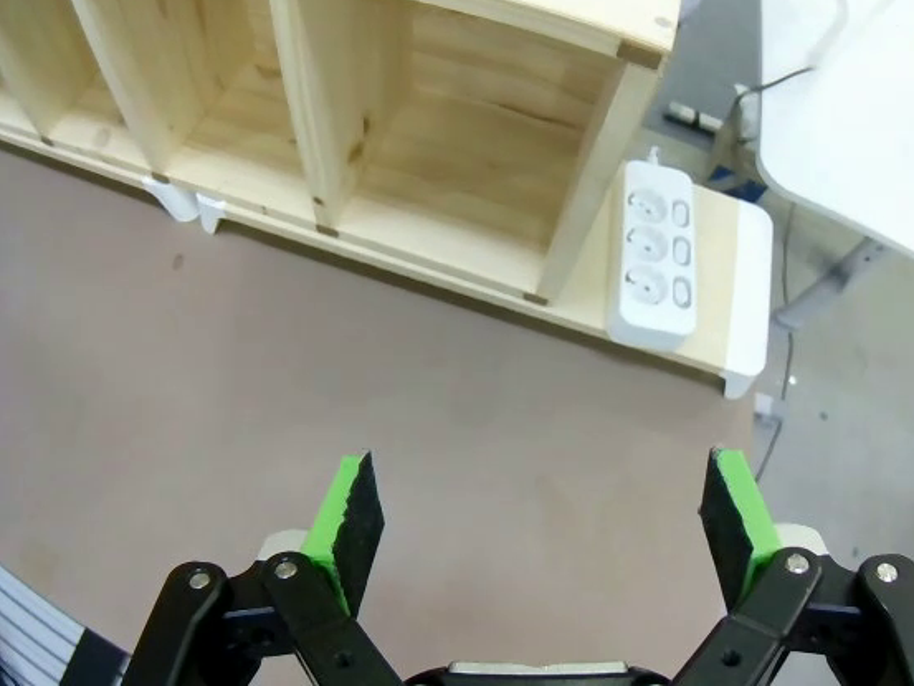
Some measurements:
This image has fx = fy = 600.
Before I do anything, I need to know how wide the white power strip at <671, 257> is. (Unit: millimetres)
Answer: 71 mm wide.
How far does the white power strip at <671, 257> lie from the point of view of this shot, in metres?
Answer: It's about 0.515 m away.
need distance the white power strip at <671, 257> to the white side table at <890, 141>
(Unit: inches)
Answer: Straight line: 23.7 in.
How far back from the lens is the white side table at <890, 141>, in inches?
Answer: Roughly 32.7 in.
